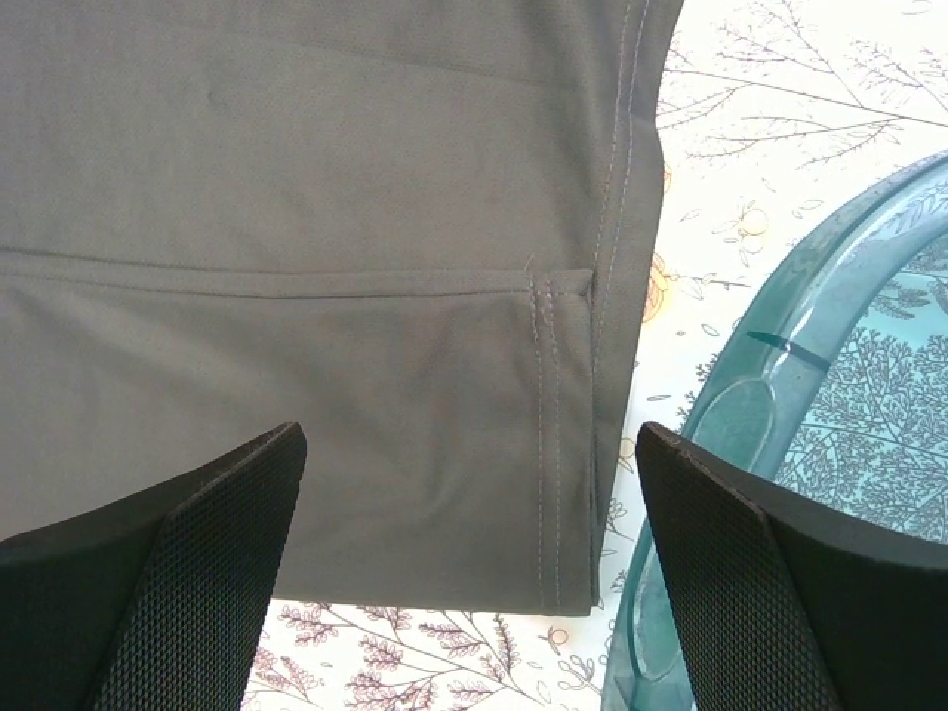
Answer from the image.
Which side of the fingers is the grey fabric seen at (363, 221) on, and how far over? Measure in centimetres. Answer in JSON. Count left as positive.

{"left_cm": 3.9}

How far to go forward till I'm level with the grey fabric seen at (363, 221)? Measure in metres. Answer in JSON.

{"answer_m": 0.093}

